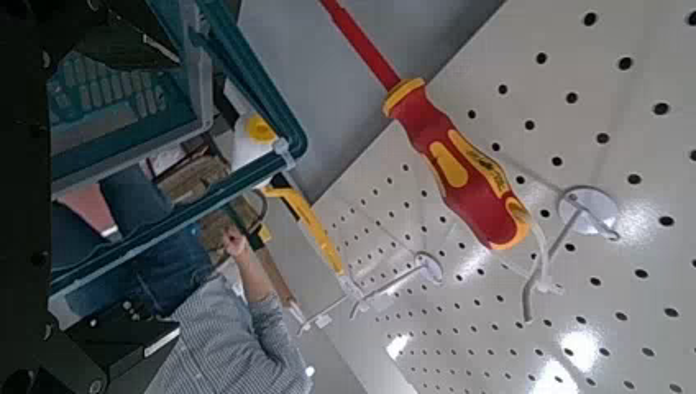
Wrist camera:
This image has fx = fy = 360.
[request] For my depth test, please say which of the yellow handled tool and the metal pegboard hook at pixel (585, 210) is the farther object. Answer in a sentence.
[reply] I think the yellow handled tool.
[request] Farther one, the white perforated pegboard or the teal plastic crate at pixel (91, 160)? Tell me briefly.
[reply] Farther: the teal plastic crate
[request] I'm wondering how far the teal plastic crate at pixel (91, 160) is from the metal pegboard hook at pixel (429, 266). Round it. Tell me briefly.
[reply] Looks like 33 centimetres.
